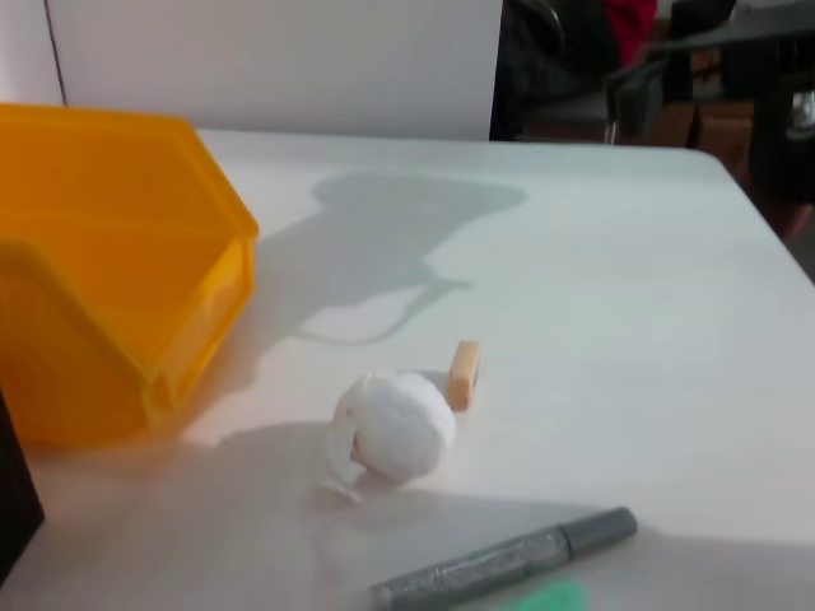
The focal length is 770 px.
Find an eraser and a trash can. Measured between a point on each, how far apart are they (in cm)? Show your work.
Eraser: pixel (466, 374), depth ≈ 37.0 cm
Trash can: pixel (108, 280), depth ≈ 42.4 cm
Difference across the image ≈ 19.5 cm
Depth difference = 42.4 - 37.0 = 5.4 cm
Distance = sqrt(difference across the image^2 + depth difference^2) = sqrt(19.5^2 + 5.4^2) = 20.2 cm
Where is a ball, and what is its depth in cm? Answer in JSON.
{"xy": [395, 427], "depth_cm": 32.0}
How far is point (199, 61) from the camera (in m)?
0.678
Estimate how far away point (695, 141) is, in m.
2.275
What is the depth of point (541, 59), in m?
1.666
